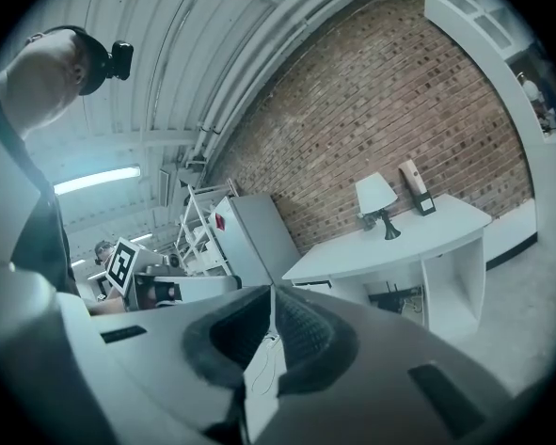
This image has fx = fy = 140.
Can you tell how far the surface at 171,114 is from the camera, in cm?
around 120.0 centimeters
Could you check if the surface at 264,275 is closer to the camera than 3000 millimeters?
yep
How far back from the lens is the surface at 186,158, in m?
around 1.796 meters
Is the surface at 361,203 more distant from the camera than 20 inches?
yep
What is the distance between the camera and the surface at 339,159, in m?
around 1.041 meters
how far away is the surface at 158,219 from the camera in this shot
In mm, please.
around 2961 millimeters
